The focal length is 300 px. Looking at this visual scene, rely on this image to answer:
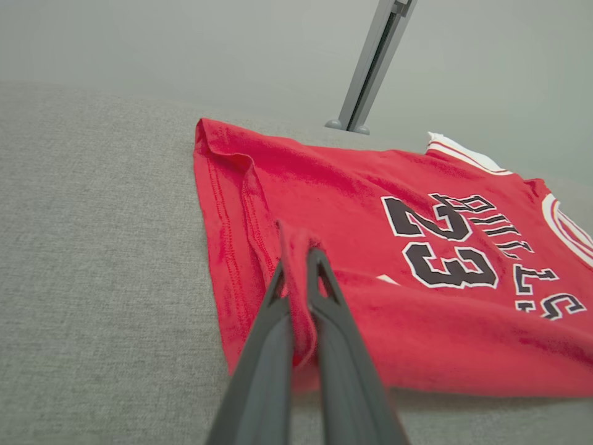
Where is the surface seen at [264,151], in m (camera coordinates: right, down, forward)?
(-0.027, -0.062, 0.264)

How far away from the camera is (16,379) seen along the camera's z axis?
0.428 ft

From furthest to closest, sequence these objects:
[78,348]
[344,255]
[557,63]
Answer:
[557,63]
[344,255]
[78,348]

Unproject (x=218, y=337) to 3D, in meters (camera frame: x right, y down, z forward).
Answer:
(-0.042, 0.062, 0.162)

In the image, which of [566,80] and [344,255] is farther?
[566,80]

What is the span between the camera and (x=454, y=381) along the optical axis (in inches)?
5.96

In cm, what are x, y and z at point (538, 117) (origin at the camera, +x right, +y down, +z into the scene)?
(62.3, -27.2, 73.6)

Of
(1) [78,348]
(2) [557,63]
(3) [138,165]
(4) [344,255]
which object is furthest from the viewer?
(2) [557,63]

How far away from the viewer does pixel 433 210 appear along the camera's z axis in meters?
0.280

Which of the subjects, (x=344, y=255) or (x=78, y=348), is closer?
(x=78, y=348)

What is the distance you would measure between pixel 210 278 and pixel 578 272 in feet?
1.115

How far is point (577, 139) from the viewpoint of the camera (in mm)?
782

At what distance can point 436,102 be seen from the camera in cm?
70.5

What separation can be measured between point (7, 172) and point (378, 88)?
0.665 metres

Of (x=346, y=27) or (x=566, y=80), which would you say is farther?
(x=566, y=80)

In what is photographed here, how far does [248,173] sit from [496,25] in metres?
0.675

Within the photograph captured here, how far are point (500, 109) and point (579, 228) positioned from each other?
1.674 feet

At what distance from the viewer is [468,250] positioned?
0.252 metres

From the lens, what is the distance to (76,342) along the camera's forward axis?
146 mm

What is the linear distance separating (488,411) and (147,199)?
0.865 feet

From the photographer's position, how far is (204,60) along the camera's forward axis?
0.620 meters

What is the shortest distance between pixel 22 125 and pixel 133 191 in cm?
13.8

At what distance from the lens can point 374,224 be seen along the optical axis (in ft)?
0.815
